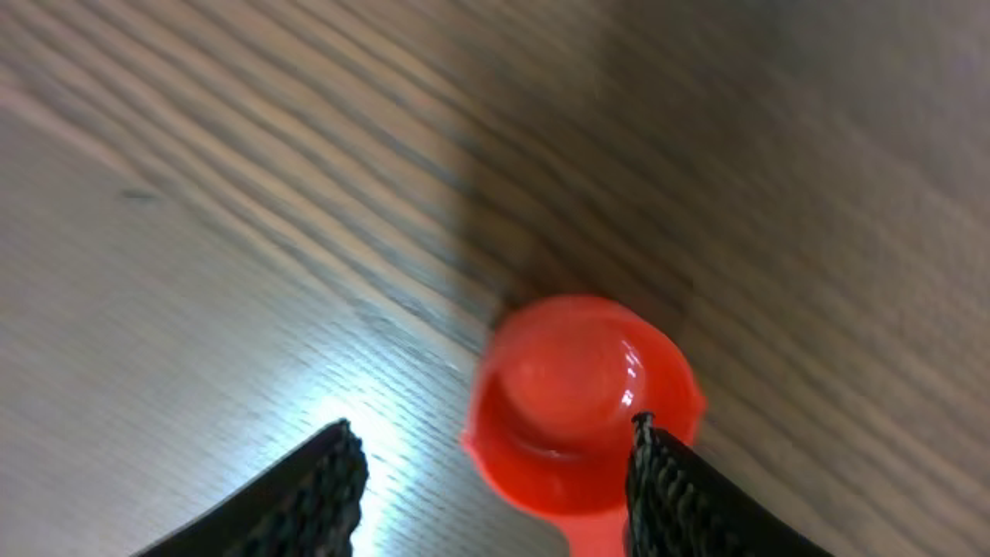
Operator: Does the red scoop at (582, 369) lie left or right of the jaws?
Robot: right
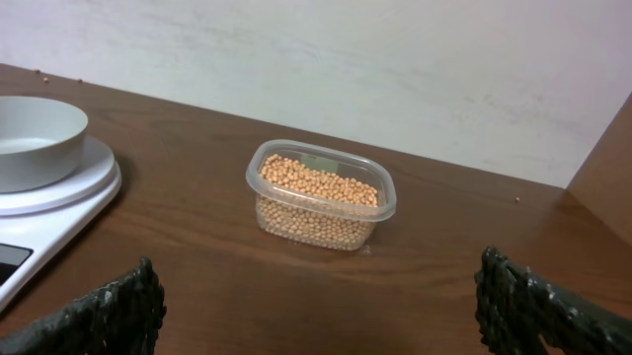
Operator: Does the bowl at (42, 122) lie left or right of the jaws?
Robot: left
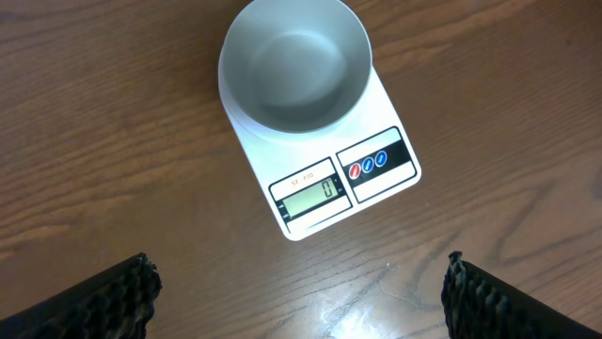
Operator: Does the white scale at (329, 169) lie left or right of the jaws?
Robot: right
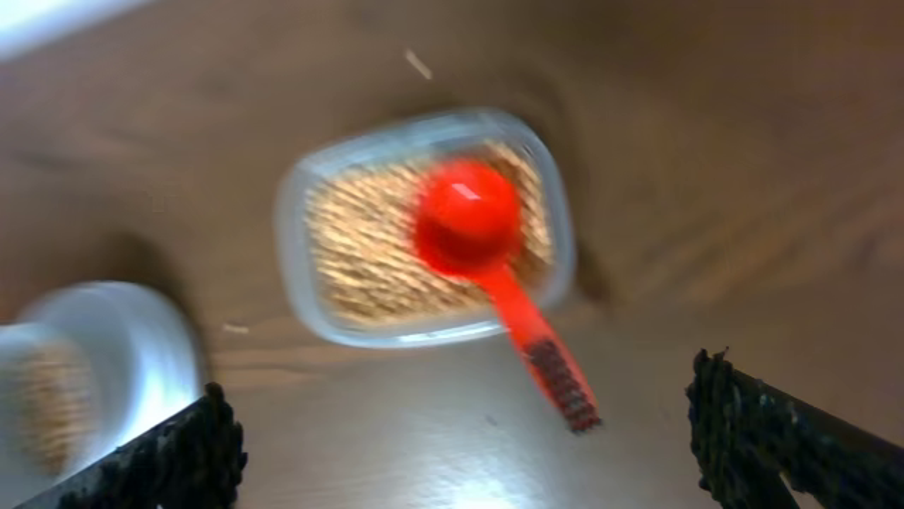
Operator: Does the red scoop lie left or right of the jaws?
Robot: right
